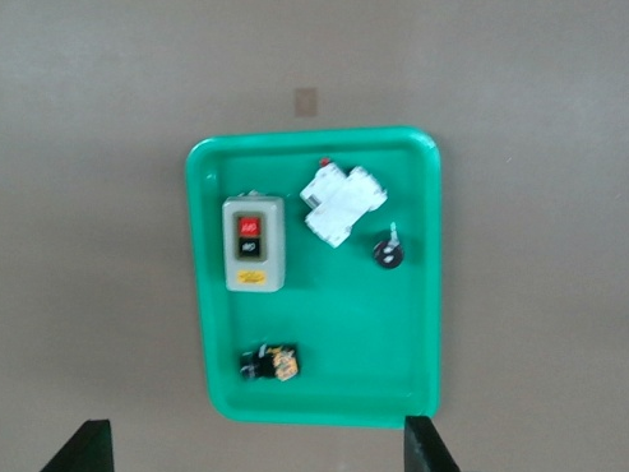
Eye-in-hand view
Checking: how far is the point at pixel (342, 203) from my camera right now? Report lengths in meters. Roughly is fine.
about 0.49 meters
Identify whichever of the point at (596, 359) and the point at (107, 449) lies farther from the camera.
the point at (596, 359)
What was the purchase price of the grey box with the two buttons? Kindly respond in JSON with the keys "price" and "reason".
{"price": null, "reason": "The purchase price cannot be determined from the photo."}
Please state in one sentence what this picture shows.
The picture shows a green tray on a plain greyish-brown surface, holding a grey switch box with red and black buttons, a white component resembling a circuit breaker, and two small dark parts.
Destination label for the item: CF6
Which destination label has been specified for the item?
The specified destination label is CF6.
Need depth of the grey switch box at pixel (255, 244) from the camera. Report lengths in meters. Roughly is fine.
about 0.50 meters
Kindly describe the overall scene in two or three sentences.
A green tray with rounded corners rests on a plain greyish-brown surface, viewed from above. Several components that appear to be electrical are spread out inside it, with much of the tray left empty. The dark tips of a gripper are visible at the lower edge of the view.
